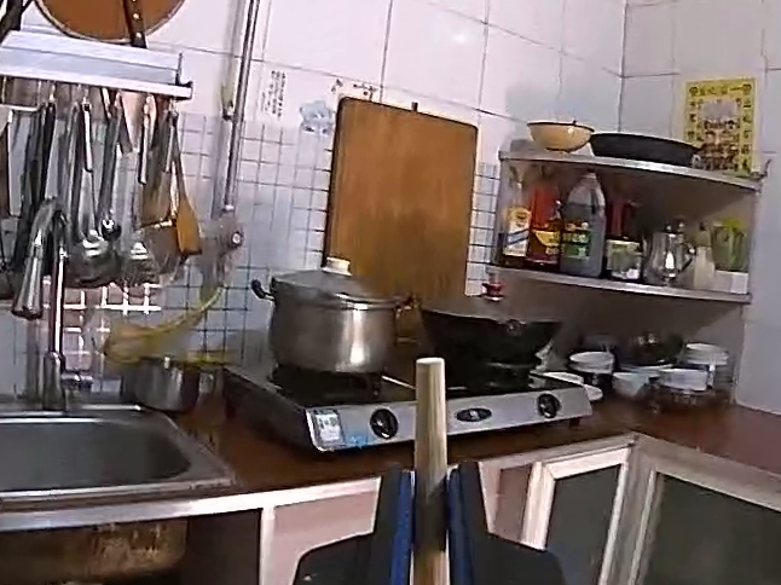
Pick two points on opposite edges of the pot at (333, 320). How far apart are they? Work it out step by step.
Real span ≈ 26.7 cm
Edge pixels: (268, 340), (407, 300)
Apparent span = √((407 - 268)² + (340 - 300)²) = 145 px
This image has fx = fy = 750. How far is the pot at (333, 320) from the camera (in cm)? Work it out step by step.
Distance = focal length · real span / apparent span = 750 · 26.7 / 145 = 138.1 cm
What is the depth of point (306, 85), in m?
1.658
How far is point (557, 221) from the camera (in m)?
2.063
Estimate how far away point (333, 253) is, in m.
1.735
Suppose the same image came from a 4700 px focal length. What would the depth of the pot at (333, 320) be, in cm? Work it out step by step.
Distance = focal length · real span / apparent span = 4700 · 26.7 / 145 = 865.4 cm
